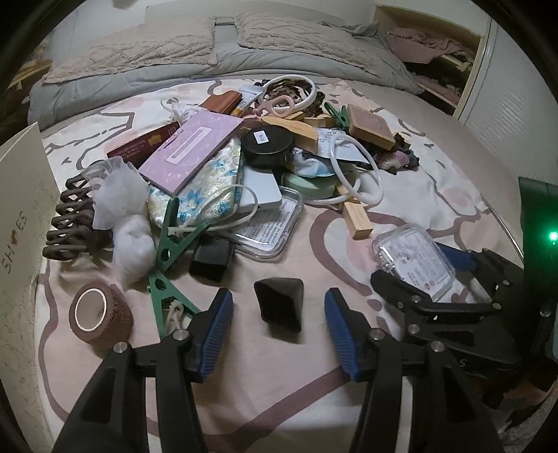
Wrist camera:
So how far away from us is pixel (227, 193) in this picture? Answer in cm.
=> 13.9 cm
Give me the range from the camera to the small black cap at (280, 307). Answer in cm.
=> 10.6 cm
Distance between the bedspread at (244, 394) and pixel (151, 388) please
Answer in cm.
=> 5.6 cm
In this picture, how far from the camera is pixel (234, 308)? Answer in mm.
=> 125 mm
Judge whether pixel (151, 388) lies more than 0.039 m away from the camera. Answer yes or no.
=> yes
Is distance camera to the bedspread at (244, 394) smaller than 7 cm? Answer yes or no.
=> no
